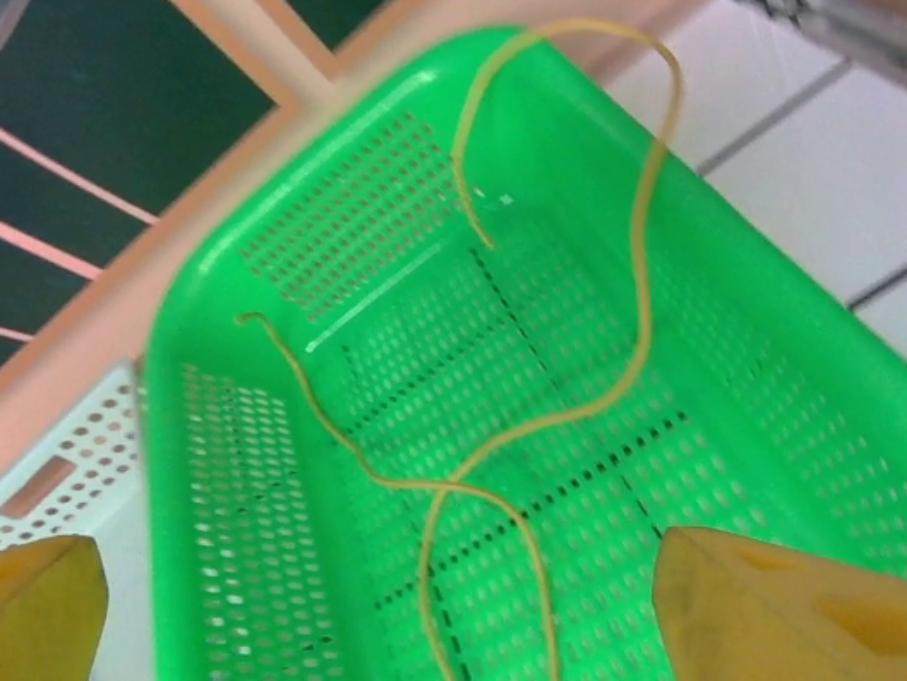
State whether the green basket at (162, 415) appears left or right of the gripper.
left
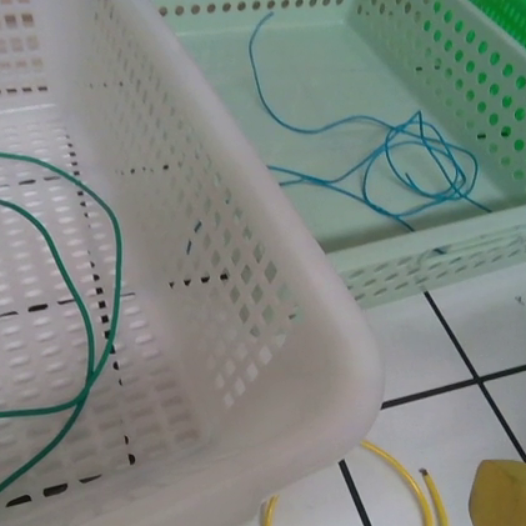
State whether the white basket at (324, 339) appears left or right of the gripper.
right
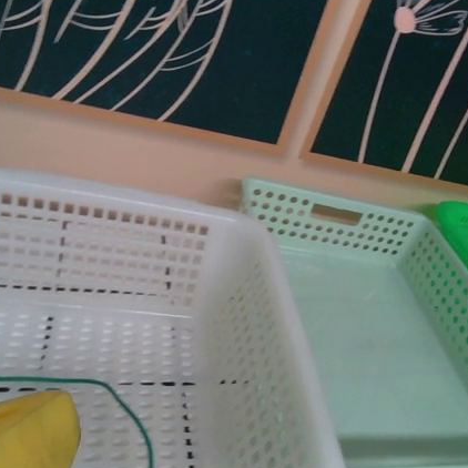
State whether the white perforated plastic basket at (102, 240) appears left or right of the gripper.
left
